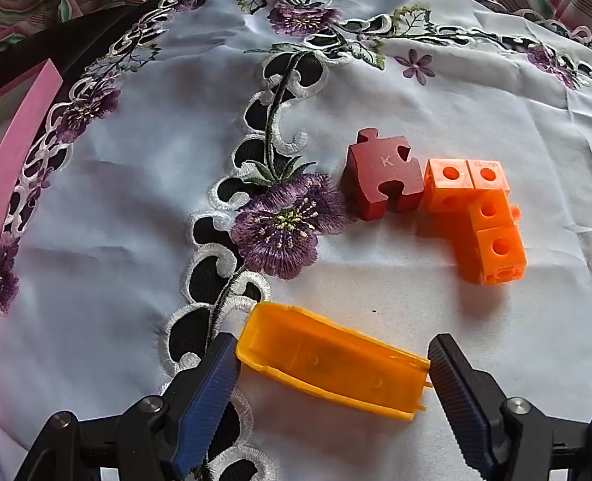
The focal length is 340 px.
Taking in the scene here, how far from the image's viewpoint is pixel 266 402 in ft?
0.395

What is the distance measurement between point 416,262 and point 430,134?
0.085m

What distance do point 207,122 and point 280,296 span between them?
0.381 ft

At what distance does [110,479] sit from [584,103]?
413 mm

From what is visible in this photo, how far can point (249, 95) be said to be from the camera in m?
0.190

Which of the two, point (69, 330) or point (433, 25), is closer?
point (69, 330)

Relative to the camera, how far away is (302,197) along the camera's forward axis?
0.164 metres

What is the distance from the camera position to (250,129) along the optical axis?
0.179m

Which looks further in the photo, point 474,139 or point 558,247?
point 474,139

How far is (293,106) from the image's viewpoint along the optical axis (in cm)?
18.3

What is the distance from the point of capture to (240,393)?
121 millimetres

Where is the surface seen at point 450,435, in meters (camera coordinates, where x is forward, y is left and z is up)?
(0.107, -0.060, -0.079)

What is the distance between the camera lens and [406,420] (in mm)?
113

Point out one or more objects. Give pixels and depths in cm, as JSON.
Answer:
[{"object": "orange plastic case", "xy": [335, 368], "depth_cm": 11.4}, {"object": "embroidered cloth", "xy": [586, 302], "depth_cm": 12.5}]

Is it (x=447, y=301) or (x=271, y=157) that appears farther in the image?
(x=271, y=157)

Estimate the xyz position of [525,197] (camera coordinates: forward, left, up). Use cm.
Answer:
(15.7, -12.9, 2.5)

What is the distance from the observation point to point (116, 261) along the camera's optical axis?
15.2cm

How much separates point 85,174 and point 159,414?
0.548 feet
